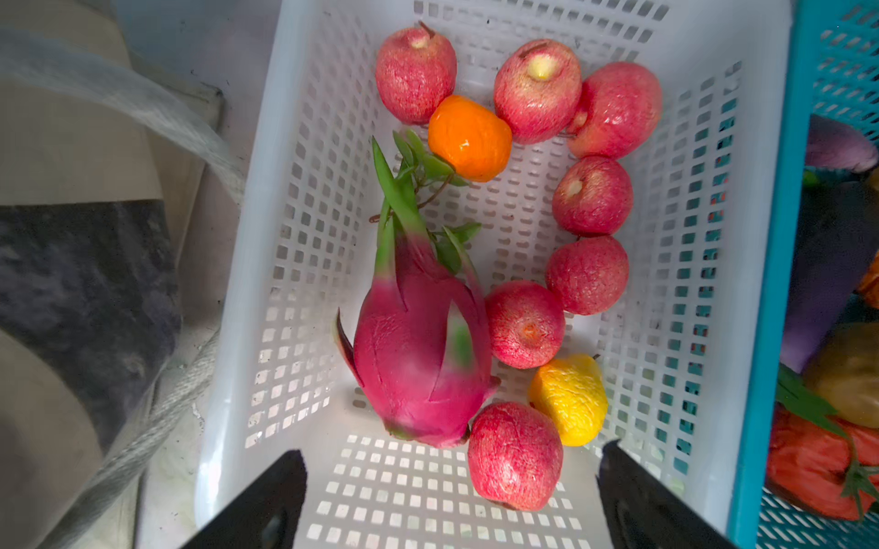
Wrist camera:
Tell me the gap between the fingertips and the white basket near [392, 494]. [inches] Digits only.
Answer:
5.1
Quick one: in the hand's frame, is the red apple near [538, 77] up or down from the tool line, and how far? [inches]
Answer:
4.4 up
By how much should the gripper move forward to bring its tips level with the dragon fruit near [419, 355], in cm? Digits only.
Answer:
7.0
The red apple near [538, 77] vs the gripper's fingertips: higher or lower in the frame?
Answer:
higher
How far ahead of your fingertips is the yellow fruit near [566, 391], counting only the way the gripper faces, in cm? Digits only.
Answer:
9.3
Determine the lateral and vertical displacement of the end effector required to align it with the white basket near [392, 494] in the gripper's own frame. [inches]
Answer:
1.3 left, 4.4 down
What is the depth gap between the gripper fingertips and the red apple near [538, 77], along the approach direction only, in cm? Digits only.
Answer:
18.2
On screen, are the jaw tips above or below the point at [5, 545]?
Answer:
above
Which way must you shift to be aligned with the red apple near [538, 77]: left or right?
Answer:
right
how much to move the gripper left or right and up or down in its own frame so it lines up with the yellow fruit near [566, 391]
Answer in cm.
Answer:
8.2 right, 6.5 down
